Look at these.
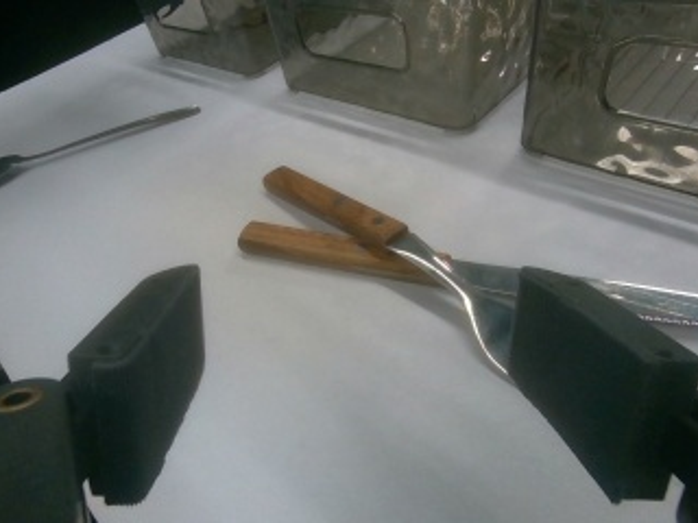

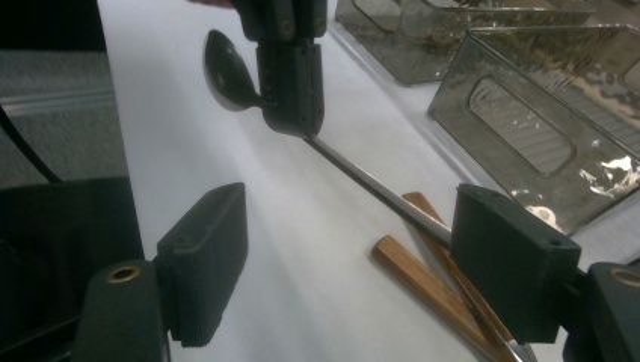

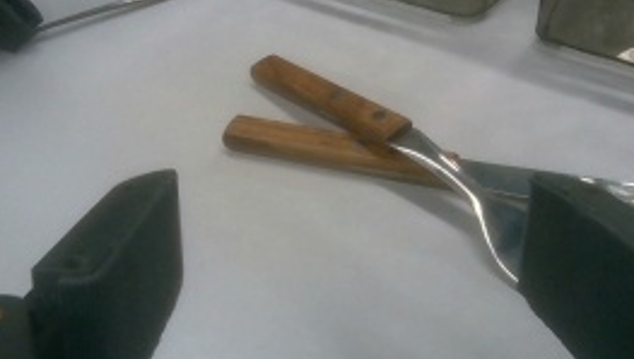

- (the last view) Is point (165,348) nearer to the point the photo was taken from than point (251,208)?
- Yes.
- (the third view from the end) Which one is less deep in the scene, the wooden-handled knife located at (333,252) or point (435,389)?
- Point (435,389).
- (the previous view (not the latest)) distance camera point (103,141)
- 43.5 inches.
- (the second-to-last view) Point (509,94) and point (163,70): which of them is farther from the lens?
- Point (163,70).
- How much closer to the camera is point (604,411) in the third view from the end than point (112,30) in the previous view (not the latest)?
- 8.4 inches.
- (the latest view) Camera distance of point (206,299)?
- 7.1 inches.
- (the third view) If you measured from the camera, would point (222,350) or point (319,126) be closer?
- Point (222,350).
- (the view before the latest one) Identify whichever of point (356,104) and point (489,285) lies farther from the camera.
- Point (356,104).
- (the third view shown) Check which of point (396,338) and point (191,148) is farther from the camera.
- Point (191,148).
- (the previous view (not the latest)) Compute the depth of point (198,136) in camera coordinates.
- 8.9 inches.
